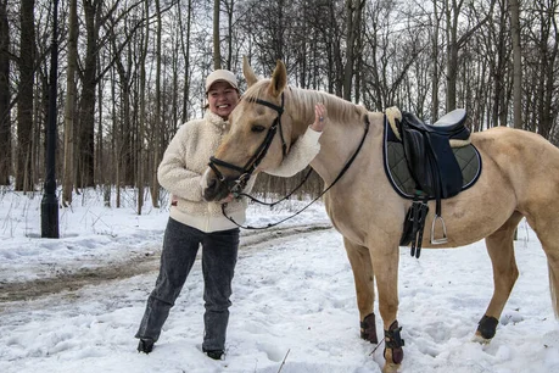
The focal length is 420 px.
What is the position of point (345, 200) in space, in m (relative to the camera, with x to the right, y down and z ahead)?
(0.48, 0.10, 3.02)

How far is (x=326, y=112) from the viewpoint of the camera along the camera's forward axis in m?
3.00

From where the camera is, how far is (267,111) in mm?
2617

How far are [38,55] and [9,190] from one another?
4522 mm

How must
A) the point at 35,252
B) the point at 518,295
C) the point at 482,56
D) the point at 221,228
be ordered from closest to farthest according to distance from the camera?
1. the point at 221,228
2. the point at 518,295
3. the point at 35,252
4. the point at 482,56

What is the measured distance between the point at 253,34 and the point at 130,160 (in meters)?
9.14

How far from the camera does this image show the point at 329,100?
3.07 m

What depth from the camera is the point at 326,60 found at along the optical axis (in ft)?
70.0

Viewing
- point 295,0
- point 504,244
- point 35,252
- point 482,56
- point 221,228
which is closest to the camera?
point 221,228

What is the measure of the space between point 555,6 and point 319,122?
1586 centimetres

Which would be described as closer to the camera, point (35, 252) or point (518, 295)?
point (518, 295)

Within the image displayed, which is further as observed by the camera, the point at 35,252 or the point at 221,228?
the point at 35,252

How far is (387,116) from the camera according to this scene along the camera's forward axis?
3.19m

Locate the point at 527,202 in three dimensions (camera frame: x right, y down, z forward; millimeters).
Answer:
(2043, 134, 3305)

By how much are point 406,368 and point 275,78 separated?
2191 millimetres

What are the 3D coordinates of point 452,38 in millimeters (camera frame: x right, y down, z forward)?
(4236, -3621, 10029)

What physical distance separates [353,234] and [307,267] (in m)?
3.16

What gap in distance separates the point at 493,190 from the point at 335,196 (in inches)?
50.0

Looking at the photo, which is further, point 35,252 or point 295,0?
point 295,0

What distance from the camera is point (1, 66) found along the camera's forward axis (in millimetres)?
15506

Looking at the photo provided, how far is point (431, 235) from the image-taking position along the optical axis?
3.11m

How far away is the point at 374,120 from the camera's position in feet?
10.6

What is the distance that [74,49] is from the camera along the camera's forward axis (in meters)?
10.3
